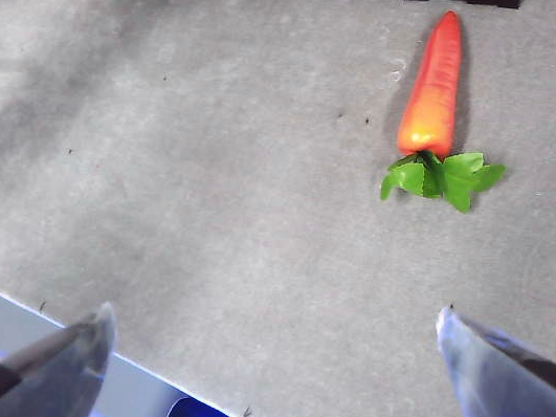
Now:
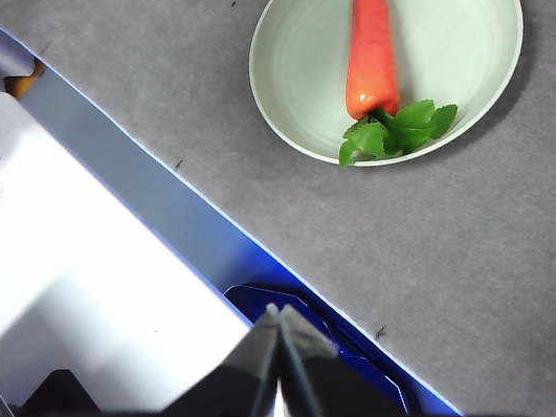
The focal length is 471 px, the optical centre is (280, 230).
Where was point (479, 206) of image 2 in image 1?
[301, 273]
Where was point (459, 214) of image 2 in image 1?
[288, 284]
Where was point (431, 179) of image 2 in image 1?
[260, 260]
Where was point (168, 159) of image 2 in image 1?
[32, 304]
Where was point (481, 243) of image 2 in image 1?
[310, 304]
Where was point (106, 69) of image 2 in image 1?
out of view
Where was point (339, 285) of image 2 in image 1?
[204, 378]
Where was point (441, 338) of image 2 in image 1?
[298, 401]
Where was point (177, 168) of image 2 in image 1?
[41, 309]
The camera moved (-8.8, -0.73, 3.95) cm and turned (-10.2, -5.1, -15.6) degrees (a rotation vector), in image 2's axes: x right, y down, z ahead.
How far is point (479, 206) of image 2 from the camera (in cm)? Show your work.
Match in image 1: (301, 273)
Lens distortion: small
Without the rotation = (301, 273) rotated by (10.2, 5.1, 15.6) degrees = (342, 200)
Shift in x = 342 − 479 = -137 px
Pixels from centre = 342 − 280 = 62 px
Depth = (focal length × move right − pixels from centre × move ahead) / shift = (471 × (-8.8) − 62 × 3.95) / (-137) = (-4144.8 − 244.9) / (-137) = -4389.7 / (-137) = 32.0 cm
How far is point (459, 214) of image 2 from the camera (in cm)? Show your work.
Match in image 1: (288, 284)
Lens distortion: small
Without the rotation = (288, 284) rotated by (10.2, 5.1, 15.6) degrees = (326, 207)
Shift in x = 326 − 459 = -133 px
Pixels from centre = 326 − 280 = 46 px
Depth = (focal length × move right − pixels from centre × move ahead) / shift = (471 × (-8.8) − 46 × 3.95) / (-133) = (-4144.8 − 181.7) / (-133) = -4326.5 / (-133) = 32.5 cm
